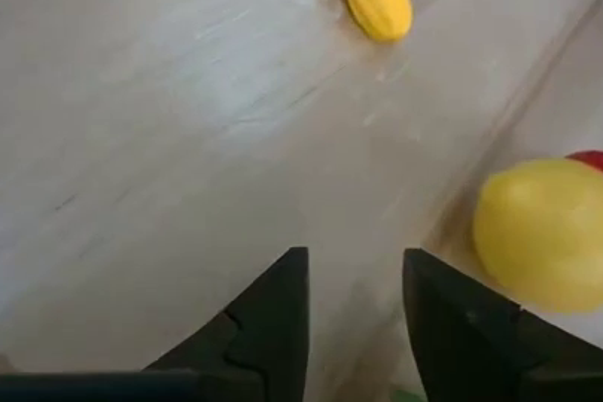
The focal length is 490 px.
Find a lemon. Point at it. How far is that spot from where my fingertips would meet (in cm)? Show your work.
Where the fingertips would meet: at (369, 268), depth ≈ 10.9 cm
Lemon: at (557, 222), depth ≈ 12.6 cm
Forward = object depth − fingertip depth = 12.6 − 10.9 = 1.7 cm
Right of the fingertips ≈ 5.1 cm
Down from the fingertips ≈ -0.9 cm
Total distance = √(forward² + right² + down²) = √(1.7² + 5.1² + (-0.9)²) = 5.5 cm
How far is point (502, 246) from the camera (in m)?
0.133
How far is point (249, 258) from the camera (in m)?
0.114
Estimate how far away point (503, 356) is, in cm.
6.4
